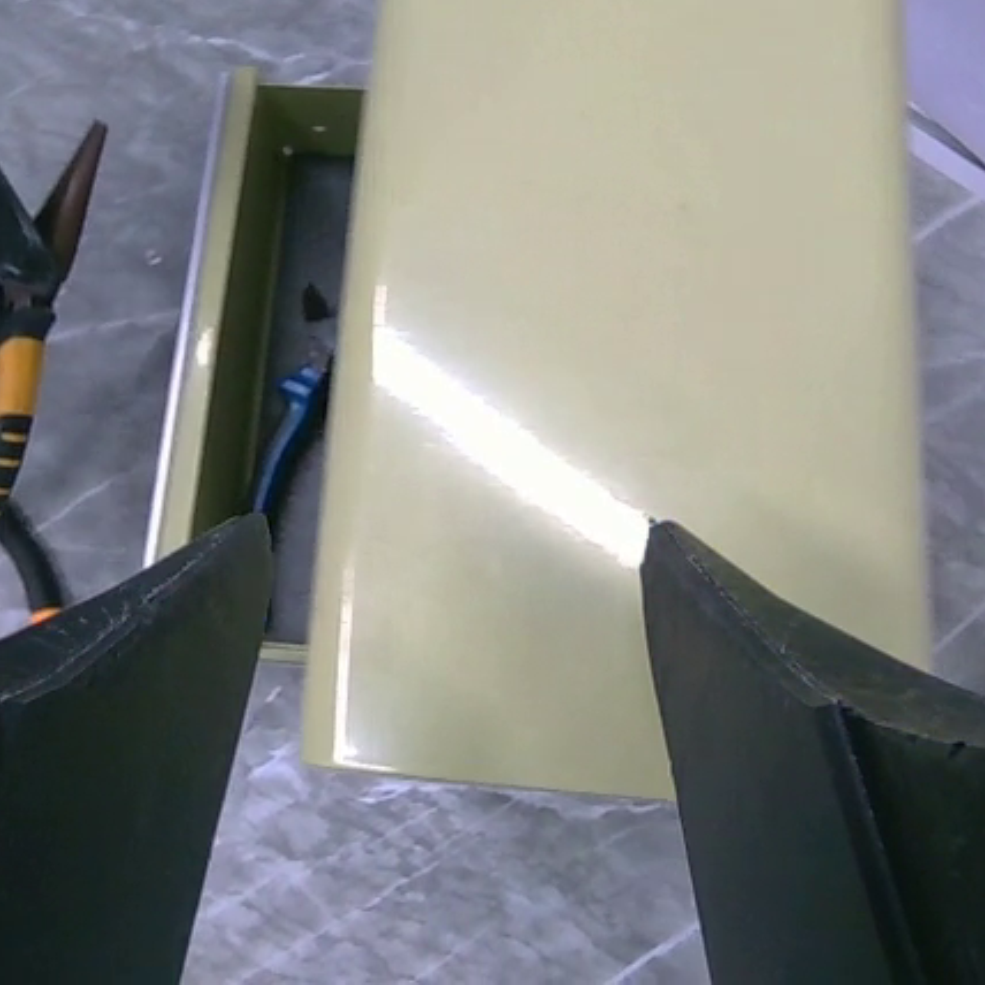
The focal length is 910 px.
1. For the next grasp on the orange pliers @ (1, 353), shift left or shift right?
left
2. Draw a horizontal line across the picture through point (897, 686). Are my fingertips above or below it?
above
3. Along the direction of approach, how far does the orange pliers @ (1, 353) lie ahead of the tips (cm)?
14.1 centimetres
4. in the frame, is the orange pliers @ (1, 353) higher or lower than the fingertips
higher
